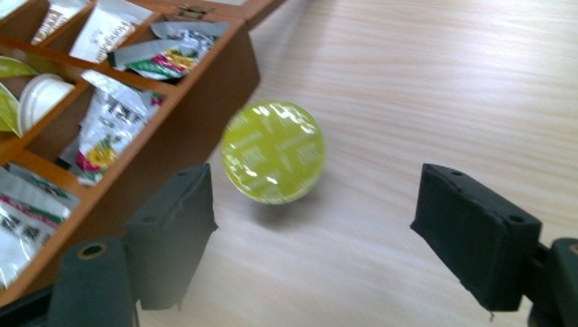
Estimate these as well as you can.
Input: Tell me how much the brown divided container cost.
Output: I can't tell its price from the photo.
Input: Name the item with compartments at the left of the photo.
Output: a wooden box
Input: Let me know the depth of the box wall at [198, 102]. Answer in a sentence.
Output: Looking through the camera, the box wall at [198, 102] is about 17 cm away.
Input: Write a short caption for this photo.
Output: Robot gripper beside a box of packets
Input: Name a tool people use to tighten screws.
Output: a screwdriver
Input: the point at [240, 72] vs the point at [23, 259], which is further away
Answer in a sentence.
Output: For the point at [240, 72] versus the point at [23, 259], the deeper object is the point at [240, 72].
